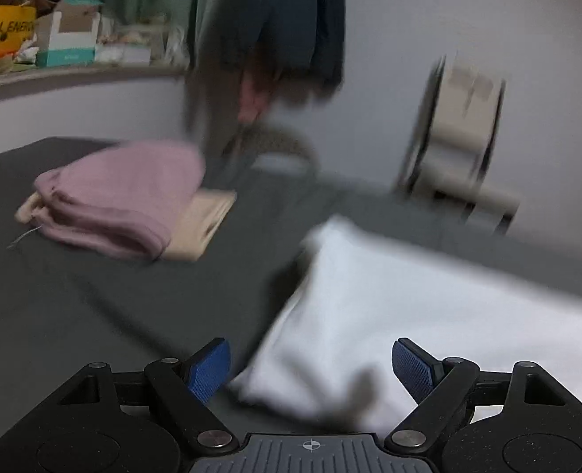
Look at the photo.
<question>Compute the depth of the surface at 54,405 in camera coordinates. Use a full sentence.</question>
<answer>The surface at 54,405 has a depth from the camera of 0.06 meters.</answer>
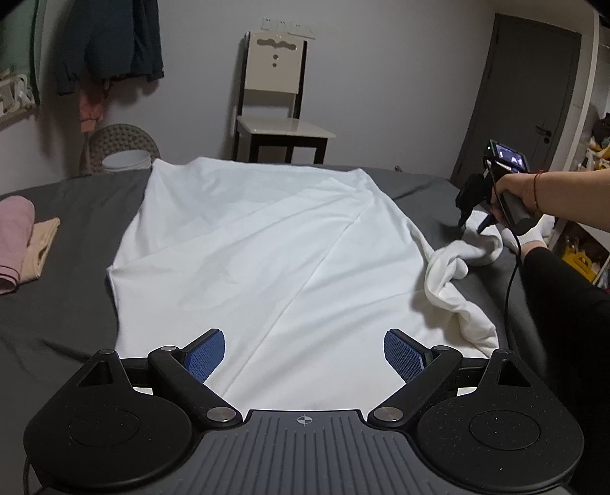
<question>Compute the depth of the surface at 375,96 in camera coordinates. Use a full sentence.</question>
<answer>The surface at 375,96 has a depth from the camera of 1.70 meters.</answer>
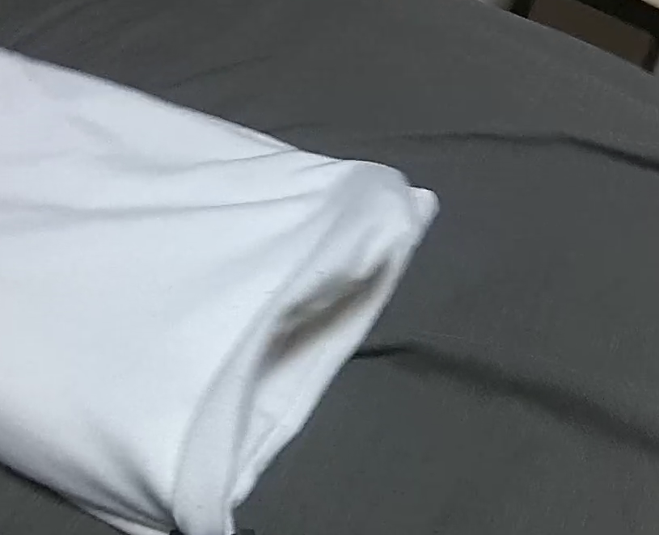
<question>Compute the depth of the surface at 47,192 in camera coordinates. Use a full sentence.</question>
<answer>The surface at 47,192 has a depth from the camera of 0.21 meters.</answer>
